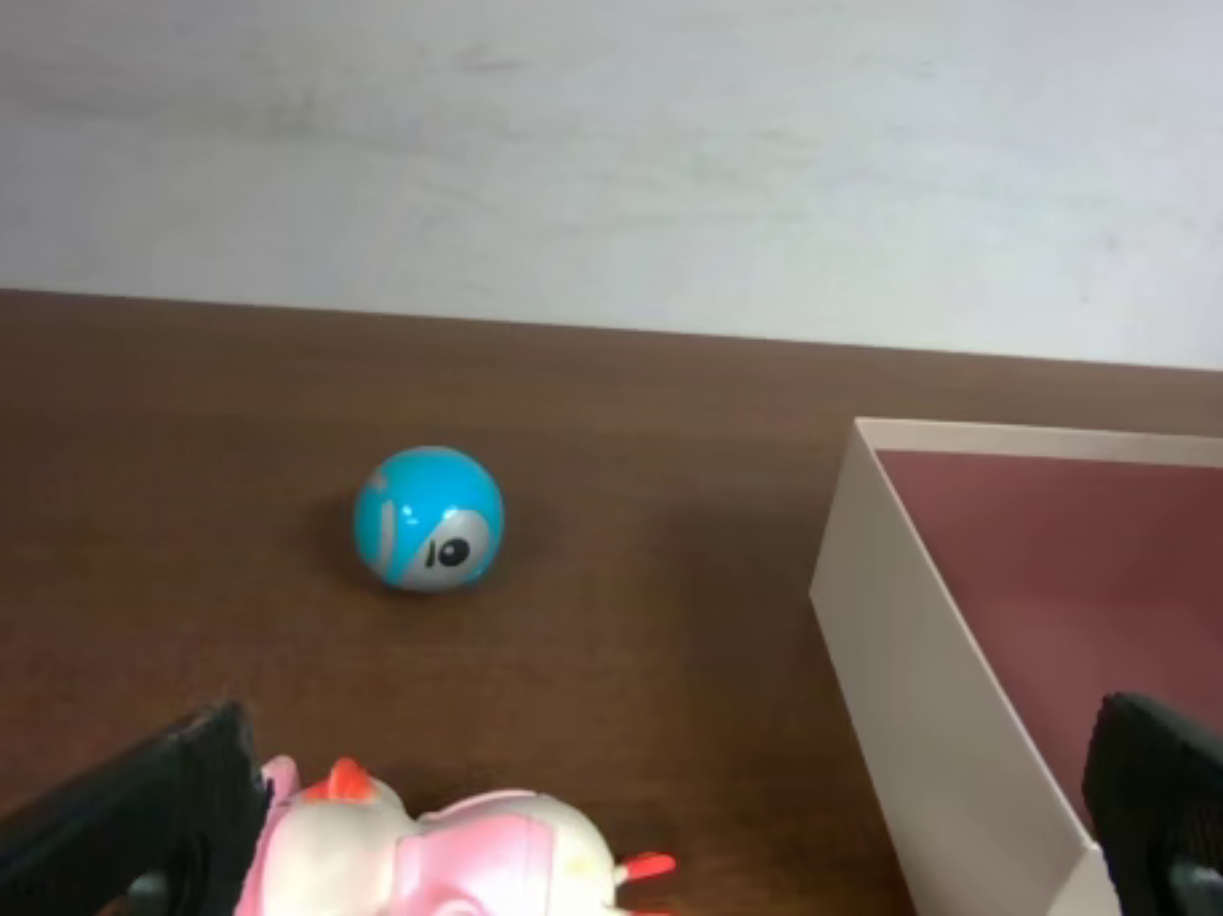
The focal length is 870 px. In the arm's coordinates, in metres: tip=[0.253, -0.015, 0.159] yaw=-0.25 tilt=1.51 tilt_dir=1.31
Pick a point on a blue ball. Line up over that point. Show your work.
Blue ball: at (428, 503)
Going straight down, the gripper lands: below the image
Error right in the image ≈ -0.083 m
Error up in the image ≈ 0.210 m
Image right, in the arm's axes = (cos(yaw), sin(yaw)) = (cos(-0.25), sin(-0.25)) = (0.969, -0.247)
Image up, in the arm's axes = (-sin(yaw), cos(yaw)) = (0.247, 0.969)
Move = error right × image right + error up × image up = -0.083 × (0.969, -0.247) + 0.210 × (0.247, 0.969) = (-0.029, 0.224) m
Target = tip + move = (0.253, -0.015) + (-0.029, 0.224) = (0.224, 0.209) m
Length of the move = √((-0.029)² + 0.224²) = 0.226 m
Lined up before moving (within 0.02 m)? 0.226 ≥ 0.02, so no
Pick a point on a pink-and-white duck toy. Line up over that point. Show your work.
Pink-and-white duck toy: at (500, 858)
Going straight down, the gripper lands: below the image
Error right in the image ≈ -0.029 m
Error up in the image ≈ 0.066 m
Image right, in the arm's axes = (cos(yaw), sin(yaw)) = (cos(-0.25), sin(-0.25)) = (0.969, -0.247)
Image up, in the arm's axes = (-sin(yaw), cos(yaw)) = (0.247, 0.969)
Move = error right × image right + error up × image up = -0.029 × (0.969, -0.247) + 0.066 × (0.247, 0.969) = (-0.012, 0.071) m
Target = tip + move = (0.253, -0.015) + (-0.012, 0.071) = (0.241, 0.056) m
Length of the move = √((-0.012)² + 0.071²) = 0.072 m
Lined up before moving (within 0.02 m)? 0.072 ≥ 0.02, so no
